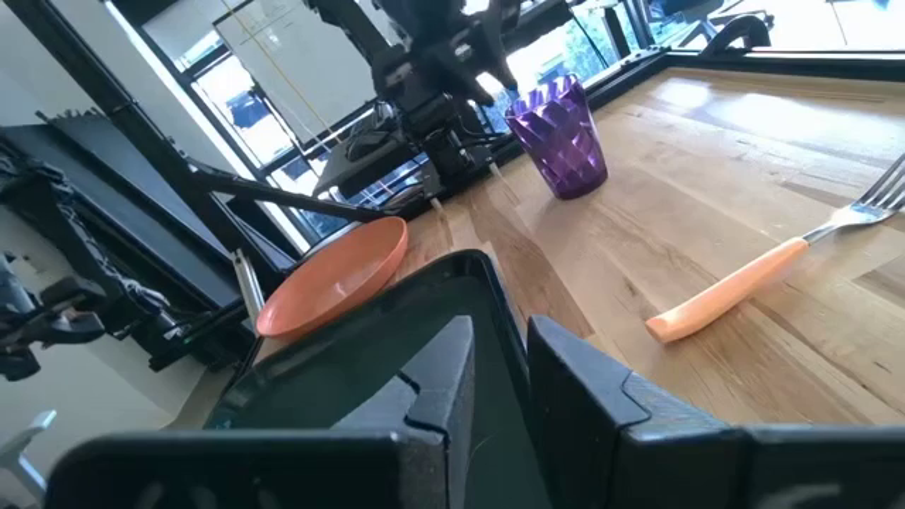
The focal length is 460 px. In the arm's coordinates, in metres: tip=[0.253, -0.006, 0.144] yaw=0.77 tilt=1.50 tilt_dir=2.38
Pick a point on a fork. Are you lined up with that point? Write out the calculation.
Fork: at (874, 207)
Where the gripper would land if lowered vertically: below the image
Error right in the image ≈ 0.203 m
Error up in the image ≈ 0.183 m
Image right, in the arm's axes = (cos(yaw), sin(yaw)) = (cos(0.77), sin(0.77)) = (0.718, 0.696)
Image up, in the arm's axes = (-sin(yaw), cos(yaw)) = (-0.696, 0.718)
Move = error right · image right + error up · image up = 0.203 · (0.718, 0.696) + 0.183 · (-0.696, 0.718) = (0.018, 0.273) m
New position = tip + move = (0.253, -0.006) + (0.018, 0.273) = (0.271, 0.267) m
Length of the move = √(0.018² + 0.273²) = 0.274 m
Lined up (within 0.02 m)? 0.274 ≥ 0.02, so no
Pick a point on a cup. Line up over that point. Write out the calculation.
Cup: at (547, 115)
Where the gripper would land if lowered vertically: below the image
Error right in the image ≈ 0.063 m
Error up in the image ≈ 0.390 m
Image right, in the arm's axes = (cos(yaw), sin(yaw)) = (cos(0.77), sin(0.77)) = (0.718, 0.696)
Image up, in the arm's axes = (-sin(yaw), cos(yaw)) = (-0.696, 0.718)
Move = error right · image right + error up · image up = 0.063 · (0.718, 0.696) + 0.390 · (-0.696, 0.718) = (-0.226, 0.324) m
New position = tip + move = (0.253, -0.006) + (-0.226, 0.324) = (0.027, 0.318) m
Length of the move = √((-0.226)² + 0.324²) = 0.395 m
Lined up already (within 0.02 m)? 0.395 ≥ 0.02, so no
